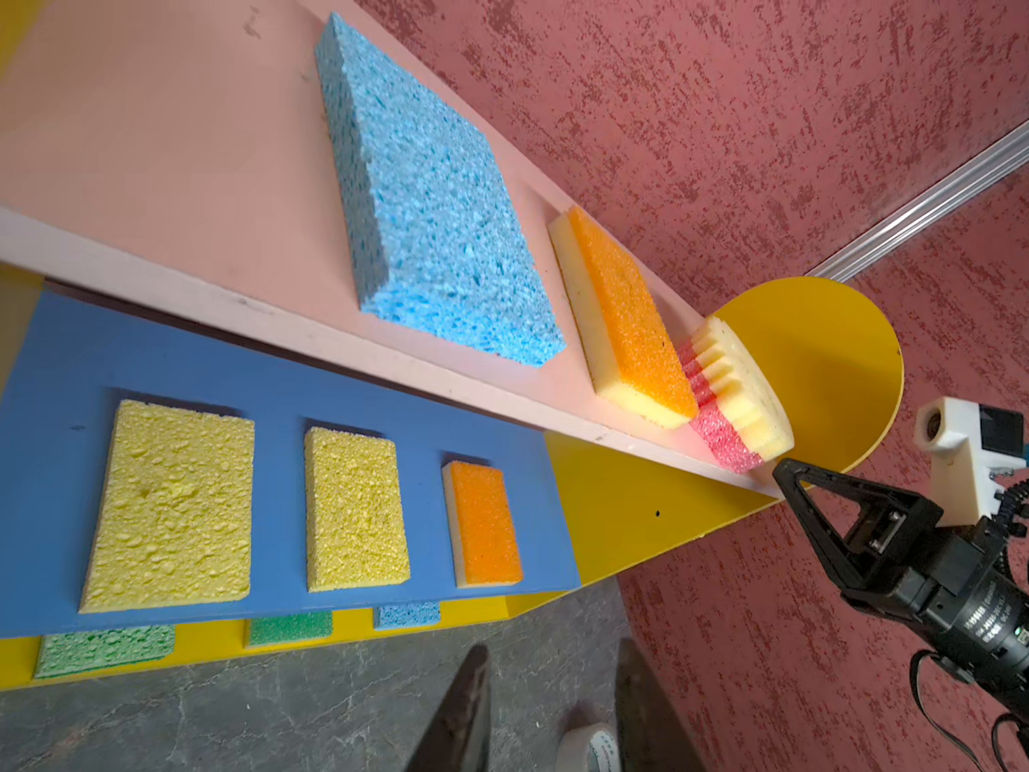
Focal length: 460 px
If I poke the green sponge at (73, 654) on its right side, will it slide toward the centre of the photo?

no

Which direction, left or right, would the green sponge at (73, 654) need to go to end up on the other side of the blue sponge at (426, 617) as seen by the camera?

right

Suppose a robot must pull the yellow sponge at (173, 541), not push it, so it lines up with the image centre. Which side of the yellow sponge at (173, 541) should the gripper hold, right or left?

right

If a spotlight sweeping sideways lit the blue sponge at (426, 617) first and then the yellow sponge at (173, 541), which way was it moving, left or right?

left

